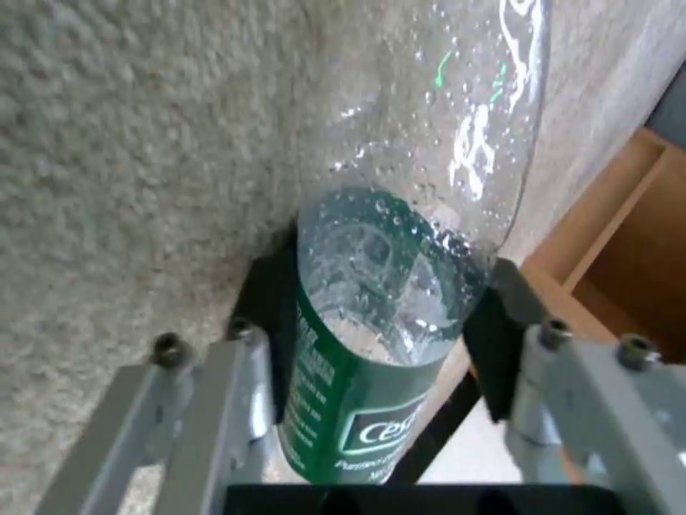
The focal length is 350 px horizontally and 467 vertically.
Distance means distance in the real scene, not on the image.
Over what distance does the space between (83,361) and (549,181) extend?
378mm

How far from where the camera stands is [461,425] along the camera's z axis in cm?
76.3

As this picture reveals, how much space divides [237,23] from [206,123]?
1.9 cm

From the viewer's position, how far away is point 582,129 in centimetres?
32.4

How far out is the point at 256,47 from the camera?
8.4 cm

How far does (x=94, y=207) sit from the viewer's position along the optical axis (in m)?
0.078

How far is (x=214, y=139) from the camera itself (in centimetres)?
8.9

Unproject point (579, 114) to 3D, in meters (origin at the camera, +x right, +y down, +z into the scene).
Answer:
(0.197, -0.089, 0.290)

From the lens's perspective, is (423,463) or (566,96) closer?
(566,96)

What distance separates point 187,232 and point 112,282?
0.067 feet

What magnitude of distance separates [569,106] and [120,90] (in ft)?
0.941

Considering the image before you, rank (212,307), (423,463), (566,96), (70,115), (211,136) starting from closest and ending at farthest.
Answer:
1. (70,115)
2. (211,136)
3. (212,307)
4. (566,96)
5. (423,463)

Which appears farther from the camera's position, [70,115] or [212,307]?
[212,307]

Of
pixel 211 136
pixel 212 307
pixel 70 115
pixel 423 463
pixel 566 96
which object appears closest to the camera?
pixel 70 115

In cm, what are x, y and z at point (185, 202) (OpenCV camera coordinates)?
(-4.2, -1.1, 9.2)

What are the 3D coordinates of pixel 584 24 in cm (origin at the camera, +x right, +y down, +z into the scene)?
(13.4, -9.7, 19.4)

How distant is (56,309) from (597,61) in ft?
1.045

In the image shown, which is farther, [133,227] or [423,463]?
[423,463]

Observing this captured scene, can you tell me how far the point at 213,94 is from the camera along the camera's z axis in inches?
3.25

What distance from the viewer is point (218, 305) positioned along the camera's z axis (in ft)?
0.397

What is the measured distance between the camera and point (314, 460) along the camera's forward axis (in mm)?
116

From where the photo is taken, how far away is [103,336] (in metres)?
0.096
